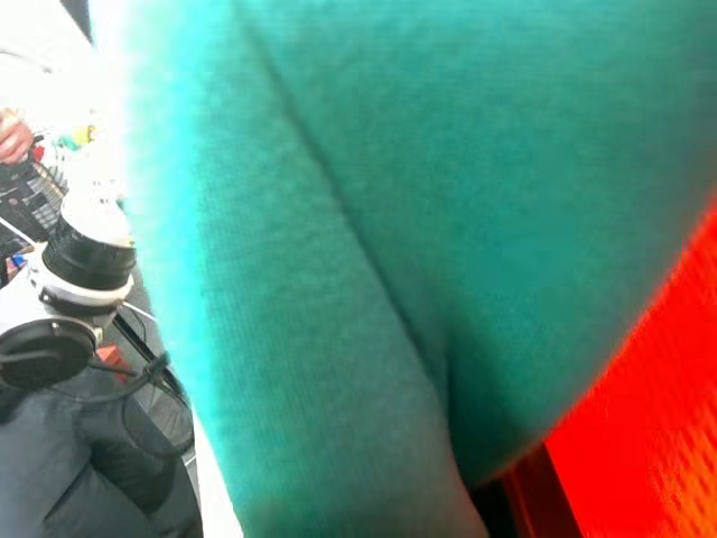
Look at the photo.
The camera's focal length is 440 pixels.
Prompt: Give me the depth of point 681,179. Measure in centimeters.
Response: It's about 6.1 cm away.

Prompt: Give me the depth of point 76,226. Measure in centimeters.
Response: It's about 25.8 cm away.

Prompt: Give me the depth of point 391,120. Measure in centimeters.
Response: It's about 6.3 cm away.

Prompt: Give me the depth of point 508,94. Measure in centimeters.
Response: It's about 6.2 cm away.

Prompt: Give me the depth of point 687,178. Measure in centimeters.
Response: It's about 6.1 cm away.

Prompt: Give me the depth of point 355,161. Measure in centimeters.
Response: It's about 6.4 cm away.

